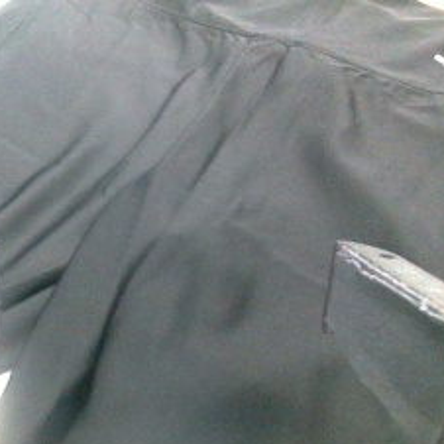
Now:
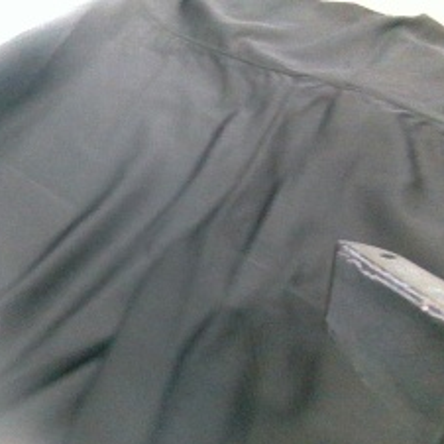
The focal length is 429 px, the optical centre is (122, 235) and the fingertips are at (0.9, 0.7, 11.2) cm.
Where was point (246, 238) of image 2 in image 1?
[193, 178]
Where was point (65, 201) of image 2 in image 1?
[29, 154]
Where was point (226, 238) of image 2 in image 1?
[174, 177]
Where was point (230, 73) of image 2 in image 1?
[189, 36]
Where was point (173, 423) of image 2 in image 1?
[118, 332]
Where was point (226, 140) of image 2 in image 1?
[182, 96]
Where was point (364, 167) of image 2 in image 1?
[306, 115]
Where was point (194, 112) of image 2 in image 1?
[153, 73]
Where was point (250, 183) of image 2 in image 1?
[201, 131]
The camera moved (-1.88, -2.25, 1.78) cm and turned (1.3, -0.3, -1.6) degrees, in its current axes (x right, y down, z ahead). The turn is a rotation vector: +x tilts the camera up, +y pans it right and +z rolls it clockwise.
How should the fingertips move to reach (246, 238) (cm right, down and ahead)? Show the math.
Same point in image 1: (193, 178)
Lens distortion: small
Without the rotation = (193, 178) rotated by (-1.3, 0.3, 1.6) degrees = (197, 190)
Shift in x = 197 - 246 = -49 px
Pixels from centre = 197 - 122 = 75 px
Depth = (focal length * move right - pixels from centre * move ahead) / shift = (429 * (-1.88) - 75 * 1.78) / (-49) = (-806.52 - 133.5) / (-49) = -940.02 / (-49) = 19.2 cm
Right of the camera = (x - centre x) * depth / focal length = (246 - 122) * 19.2 / 429 = 5.5 cm
Down from the camera = (y - centre y) * depth / focal length = (238 - 235) * 19.2 / 429 = 0.1 cm
From the fingertips = (right, down, depth) - fingertips = (5.5, 0.1, 19.2) - (0.9, 0.7, 11.2) = (4.6, -0.6, 8.0) cm
Between the fingers? no
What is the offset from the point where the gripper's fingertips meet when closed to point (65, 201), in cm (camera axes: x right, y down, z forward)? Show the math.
Same point in image 1: (29, 154)
Lens distortion: small
Without the rotation = (29, 154) rotated by (-1.3, 0.3, 1.6) degrees = (34, 162)
Shift in y = 162 - 201 = -39 px
Pixels from centre = 162 - 235 = -73 px
Depth = (focal length * move down - pixels from centre * move ahead) / shift = (429 * (-2.25) - (-73) * 1.78) / (-39) = (-965.25 - (-129.94)) / (-39) = -835.31 / (-39) = 21.4 cm
Right of the camera = (x - centre x) * depth / focal length = (65 - 122) * 21.4 / 429 = -2.8 cm
Down from the camera = (y - centre y) * depth / focal length = (201 - 235) * 21.4 / 429 = -1.7 cm
From the fingertips = (right, down, depth) - fingertips = (-2.8, -1.7, 21.4) - (0.9, 0.7, 11.2) = (-3.7, -2.4, 10.2) cm
Between the fingers? no
